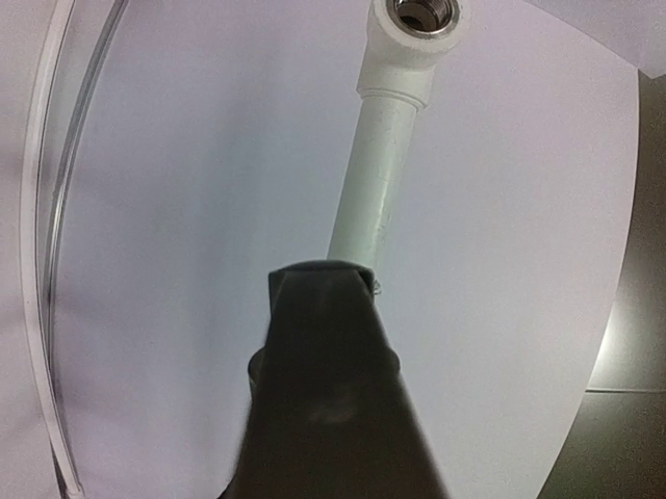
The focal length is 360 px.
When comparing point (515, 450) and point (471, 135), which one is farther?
point (515, 450)

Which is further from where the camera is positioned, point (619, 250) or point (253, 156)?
point (619, 250)

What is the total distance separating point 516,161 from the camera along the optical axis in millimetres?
472

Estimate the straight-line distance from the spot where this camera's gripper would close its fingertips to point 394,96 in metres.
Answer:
0.129

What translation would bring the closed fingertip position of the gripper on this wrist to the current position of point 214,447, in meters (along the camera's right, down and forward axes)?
(-0.178, 0.263, 0.401)

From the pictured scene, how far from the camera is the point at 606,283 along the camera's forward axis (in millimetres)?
496

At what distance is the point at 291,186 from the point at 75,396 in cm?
51.1

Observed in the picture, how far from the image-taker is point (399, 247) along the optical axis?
477 millimetres

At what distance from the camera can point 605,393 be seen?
0.547m

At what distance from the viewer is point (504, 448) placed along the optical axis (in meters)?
0.511

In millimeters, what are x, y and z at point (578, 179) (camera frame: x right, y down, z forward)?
(412, -116, 479)

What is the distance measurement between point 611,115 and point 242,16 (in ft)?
2.112

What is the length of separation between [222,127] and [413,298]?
0.353m

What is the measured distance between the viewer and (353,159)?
15.6cm

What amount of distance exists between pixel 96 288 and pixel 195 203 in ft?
0.687

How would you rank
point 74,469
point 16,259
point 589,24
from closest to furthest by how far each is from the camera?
1. point 16,259
2. point 589,24
3. point 74,469

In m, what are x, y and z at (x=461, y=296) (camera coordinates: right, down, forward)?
(0.195, 0.067, 0.486)

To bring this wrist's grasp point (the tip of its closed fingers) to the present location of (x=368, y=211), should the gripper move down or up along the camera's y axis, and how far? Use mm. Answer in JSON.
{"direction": "up", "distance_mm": 68}

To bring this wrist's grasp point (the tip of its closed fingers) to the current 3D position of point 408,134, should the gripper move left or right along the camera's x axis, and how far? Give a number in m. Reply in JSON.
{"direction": "right", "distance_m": 0.035}

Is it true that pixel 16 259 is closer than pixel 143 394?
Yes

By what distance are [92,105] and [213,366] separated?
439 mm

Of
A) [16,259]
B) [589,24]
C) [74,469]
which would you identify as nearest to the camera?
[16,259]

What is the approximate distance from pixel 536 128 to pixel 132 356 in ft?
2.339

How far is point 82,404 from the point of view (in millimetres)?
481

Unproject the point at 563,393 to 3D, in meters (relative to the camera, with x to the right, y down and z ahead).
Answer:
(0.426, 0.257, 0.509)

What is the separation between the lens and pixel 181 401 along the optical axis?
1.597 ft

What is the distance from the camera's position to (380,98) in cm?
14.3
